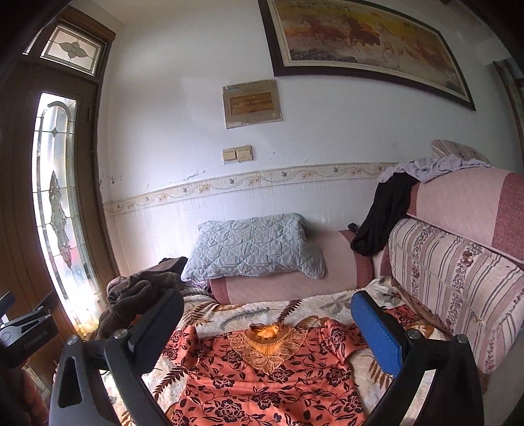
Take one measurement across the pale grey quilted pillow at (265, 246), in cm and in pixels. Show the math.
Real size ≈ 58.1 cm
Endpoints: (193, 248), (314, 245)
Size in the image = √((314 - 193)² + (248 - 245)²) = 121 px
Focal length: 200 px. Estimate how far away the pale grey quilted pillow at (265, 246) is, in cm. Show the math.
Distance from the camera = focal length × real size / size in the image = 200 × 58.1 / 121 = 96.0 cm
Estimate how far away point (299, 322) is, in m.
0.72
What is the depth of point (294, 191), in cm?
111.6
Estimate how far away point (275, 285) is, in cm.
90.9
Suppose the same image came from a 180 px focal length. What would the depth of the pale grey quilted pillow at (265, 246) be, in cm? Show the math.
Distance from the camera = focal length × real size / size in the image = 180 × 58.1 / 121 = 86.4 cm
